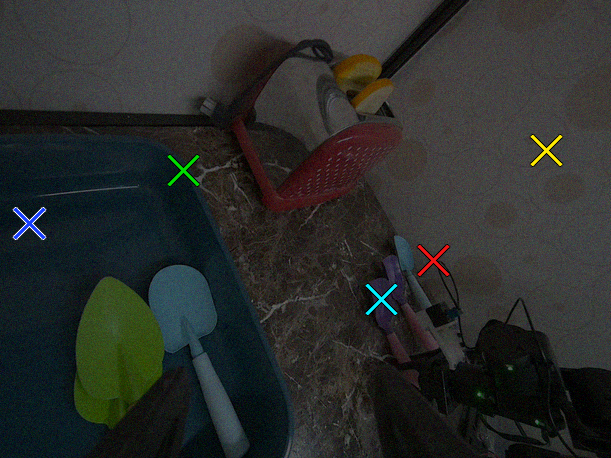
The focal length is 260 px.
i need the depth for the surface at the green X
Around 0.298 m.
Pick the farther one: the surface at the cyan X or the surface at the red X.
Looks like the surface at the red X.
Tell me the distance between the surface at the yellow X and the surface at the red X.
My estimate is 0.330 m.
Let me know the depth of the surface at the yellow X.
Around 0.601 m.
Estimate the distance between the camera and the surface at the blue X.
0.234 m, roughly.
